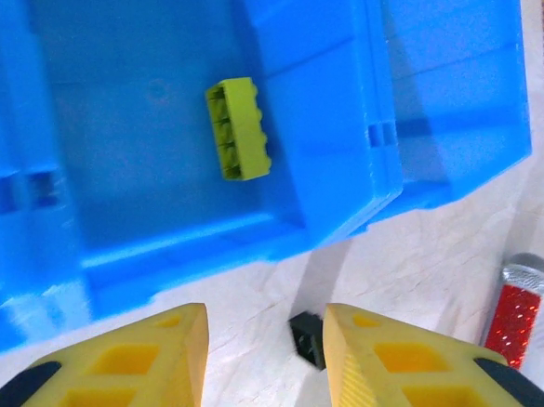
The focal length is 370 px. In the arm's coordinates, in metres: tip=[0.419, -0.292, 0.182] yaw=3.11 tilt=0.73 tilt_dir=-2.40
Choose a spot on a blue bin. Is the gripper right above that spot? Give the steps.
Blue bin: pixel (107, 207)
Where the gripper would land: (132, 252)
Error right in the picture ≈ -0.012 m
Error up in the picture ≈ 0.026 m
Picture right, in the arm's axes = (cos(yaw), sin(yaw)) = (cos(3.11), sin(3.11)) = (-1.000, 0.032)
Picture up, in the arm's axes = (-sin(yaw), cos(yaw)) = (-0.032, -1.000)
Move = error right * picture right + error up * picture up = -0.012 * (-1.000, 0.032) + 0.026 * (-0.032, -1.000) = (0.011, -0.026) m
New position = tip + move = (0.419, -0.292) + (0.011, -0.026) = (0.430, -0.318) m
Distance to move = sqrt(0.011^2 + (-0.026)^2) = 0.028 m
Lined up (within 0.02 m)? 0.028 >= 0.02, so no
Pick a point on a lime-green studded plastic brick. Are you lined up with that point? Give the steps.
Lime-green studded plastic brick: pixel (235, 114)
Where the gripper would land: (132, 252)
Error right in the picture ≈ 0.056 m
Error up in the picture ≈ 0.083 m
Picture right, in the arm's axes = (cos(yaw), sin(yaw)) = (cos(3.11), sin(3.11)) = (-1.000, 0.032)
Picture up, in the arm's axes = (-sin(yaw), cos(yaw)) = (-0.032, -1.000)
Move = error right * picture right + error up * picture up = 0.056 * (-1.000, 0.032) + 0.083 * (-0.032, -1.000) = (-0.059, -0.081) m
New position = tip + move = (0.419, -0.292) + (-0.059, -0.081) = (0.360, -0.373) m
Distance to move = sqrt((-0.059)^2 + (-0.081)^2) = 0.100 m
Lined up (within 0.02 m)? 0.100 >= 0.02, so no
